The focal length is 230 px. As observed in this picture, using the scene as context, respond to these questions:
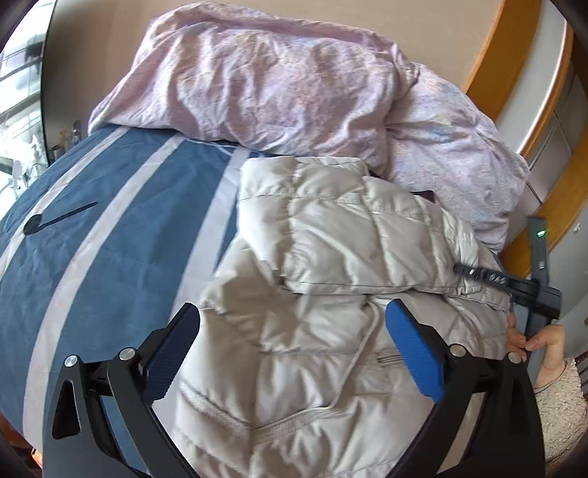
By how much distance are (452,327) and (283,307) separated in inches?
7.77

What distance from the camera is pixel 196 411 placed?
0.109m

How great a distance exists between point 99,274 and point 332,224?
241 mm

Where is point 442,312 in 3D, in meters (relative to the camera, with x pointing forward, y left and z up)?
(0.220, -0.172, -0.086)

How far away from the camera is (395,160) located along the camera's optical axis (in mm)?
446

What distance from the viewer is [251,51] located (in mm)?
314

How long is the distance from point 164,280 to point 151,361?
0.490ft

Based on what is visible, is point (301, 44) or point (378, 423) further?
point (301, 44)

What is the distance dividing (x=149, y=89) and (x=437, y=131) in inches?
24.33

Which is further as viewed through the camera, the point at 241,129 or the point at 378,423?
the point at 241,129

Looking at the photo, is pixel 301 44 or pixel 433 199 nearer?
pixel 301 44

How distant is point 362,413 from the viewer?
131 millimetres

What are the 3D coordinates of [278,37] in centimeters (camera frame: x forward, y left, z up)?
(32.2, 3.0, 39.1)

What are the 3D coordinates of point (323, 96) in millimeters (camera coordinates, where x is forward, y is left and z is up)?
(351, -51, 251)

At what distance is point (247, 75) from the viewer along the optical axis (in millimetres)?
326

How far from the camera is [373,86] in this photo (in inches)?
14.21

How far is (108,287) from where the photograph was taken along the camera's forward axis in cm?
16.1

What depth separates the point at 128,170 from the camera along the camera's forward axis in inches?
10.55

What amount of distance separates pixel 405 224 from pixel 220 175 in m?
0.270

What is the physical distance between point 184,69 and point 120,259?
0.352 meters

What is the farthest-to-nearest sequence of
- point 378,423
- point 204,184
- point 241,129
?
1. point 241,129
2. point 204,184
3. point 378,423

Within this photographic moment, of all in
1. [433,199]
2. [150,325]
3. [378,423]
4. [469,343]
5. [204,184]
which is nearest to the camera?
[378,423]

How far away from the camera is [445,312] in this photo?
0.222 metres
